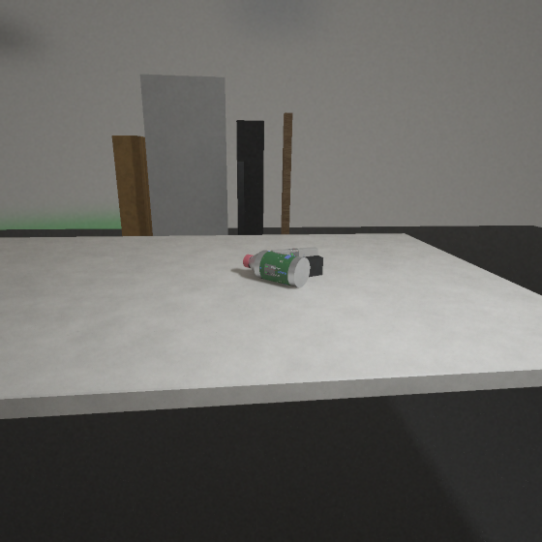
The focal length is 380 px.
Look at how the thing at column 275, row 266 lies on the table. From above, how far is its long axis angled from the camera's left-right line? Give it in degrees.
approx. 36 degrees

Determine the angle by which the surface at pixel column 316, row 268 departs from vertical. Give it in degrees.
approx. 0 degrees

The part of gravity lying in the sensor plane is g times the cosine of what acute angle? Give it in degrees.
approx. 17 degrees

